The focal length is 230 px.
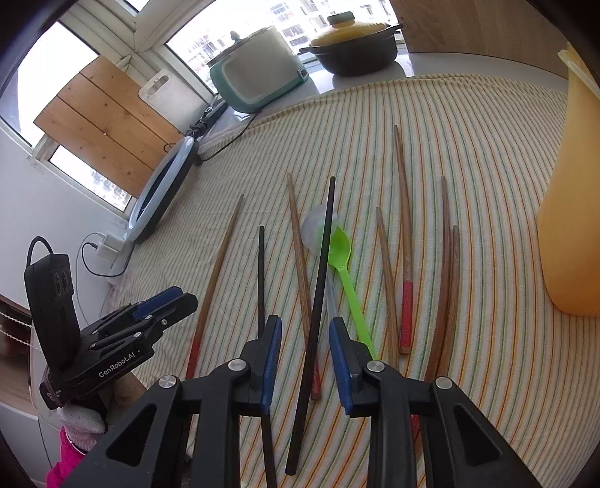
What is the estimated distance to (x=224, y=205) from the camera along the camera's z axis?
0.281 metres

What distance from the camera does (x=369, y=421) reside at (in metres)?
0.119

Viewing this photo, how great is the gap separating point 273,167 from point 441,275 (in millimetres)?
223

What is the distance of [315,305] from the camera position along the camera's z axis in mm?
164

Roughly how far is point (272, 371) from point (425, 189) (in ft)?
0.570

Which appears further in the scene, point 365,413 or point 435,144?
point 435,144

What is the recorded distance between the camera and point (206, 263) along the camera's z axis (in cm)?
25.1

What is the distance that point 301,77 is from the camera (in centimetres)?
35.7

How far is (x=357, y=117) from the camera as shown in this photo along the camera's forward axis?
0.780 feet

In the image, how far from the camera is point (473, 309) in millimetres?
116

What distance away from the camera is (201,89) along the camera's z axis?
1.756 ft

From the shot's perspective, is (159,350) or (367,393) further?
(159,350)

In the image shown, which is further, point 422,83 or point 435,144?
point 422,83

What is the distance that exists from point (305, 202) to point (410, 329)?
147 millimetres

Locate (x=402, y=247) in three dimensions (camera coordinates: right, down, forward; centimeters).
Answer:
(7.3, -0.9, 15.7)

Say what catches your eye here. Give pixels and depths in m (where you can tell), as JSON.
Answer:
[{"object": "green spoon", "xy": [343, 258], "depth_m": 0.172}, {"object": "clear spoon", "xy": [313, 229]}, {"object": "shorter black chopstick", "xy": [261, 273], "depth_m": 0.204}, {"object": "yellow container", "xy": [566, 210]}, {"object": "long black chopstick", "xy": [319, 277], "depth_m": 0.170}]

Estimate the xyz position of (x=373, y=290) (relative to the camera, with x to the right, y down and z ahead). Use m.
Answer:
(0.050, 0.021, 0.155)

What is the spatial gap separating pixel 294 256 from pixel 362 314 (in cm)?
7.8
